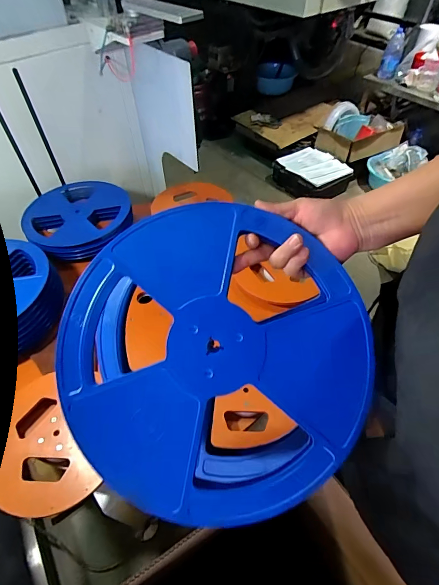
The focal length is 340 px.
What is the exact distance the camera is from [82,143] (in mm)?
1171

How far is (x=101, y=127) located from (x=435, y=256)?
1192 millimetres

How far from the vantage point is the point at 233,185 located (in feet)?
7.117

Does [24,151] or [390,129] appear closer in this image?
[24,151]

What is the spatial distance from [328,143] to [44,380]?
1.995m

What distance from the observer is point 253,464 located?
38.9 centimetres

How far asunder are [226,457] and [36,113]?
114.9 centimetres

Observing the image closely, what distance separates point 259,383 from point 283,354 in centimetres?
3.8

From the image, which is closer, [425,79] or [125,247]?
[125,247]

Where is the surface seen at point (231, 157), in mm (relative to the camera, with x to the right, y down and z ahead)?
(88, -1023, 2535)

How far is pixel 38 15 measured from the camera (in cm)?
98.7

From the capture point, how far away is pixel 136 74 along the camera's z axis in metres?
1.023

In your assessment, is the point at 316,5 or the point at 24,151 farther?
the point at 316,5

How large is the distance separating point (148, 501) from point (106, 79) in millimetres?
1132

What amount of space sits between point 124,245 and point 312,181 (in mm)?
1772

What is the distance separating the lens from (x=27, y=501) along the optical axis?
58.5cm

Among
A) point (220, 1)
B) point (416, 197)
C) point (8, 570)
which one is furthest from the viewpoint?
point (220, 1)

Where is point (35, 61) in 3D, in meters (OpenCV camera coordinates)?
(-0.515, -0.647, 0.938)

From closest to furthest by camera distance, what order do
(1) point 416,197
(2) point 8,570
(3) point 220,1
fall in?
(1) point 416,197 → (2) point 8,570 → (3) point 220,1

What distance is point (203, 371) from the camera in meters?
0.343

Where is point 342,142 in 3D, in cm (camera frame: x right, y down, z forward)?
(73.4, -89.6, 200.5)

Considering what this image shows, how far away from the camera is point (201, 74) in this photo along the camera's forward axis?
2377mm

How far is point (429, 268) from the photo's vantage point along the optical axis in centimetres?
24.0
